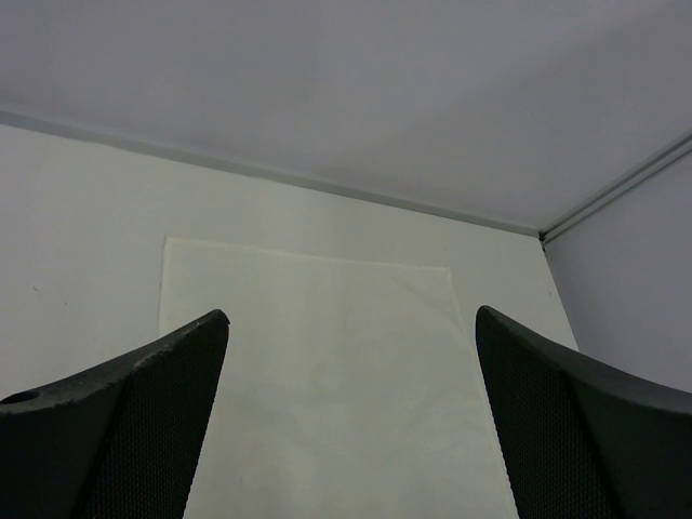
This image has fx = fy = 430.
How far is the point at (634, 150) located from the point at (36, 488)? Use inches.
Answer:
37.9
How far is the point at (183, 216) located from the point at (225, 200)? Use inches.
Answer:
2.8
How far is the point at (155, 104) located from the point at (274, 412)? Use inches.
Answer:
17.6
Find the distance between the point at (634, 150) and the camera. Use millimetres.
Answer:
792
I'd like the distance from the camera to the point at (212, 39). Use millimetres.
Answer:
511
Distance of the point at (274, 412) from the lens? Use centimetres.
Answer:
52.7
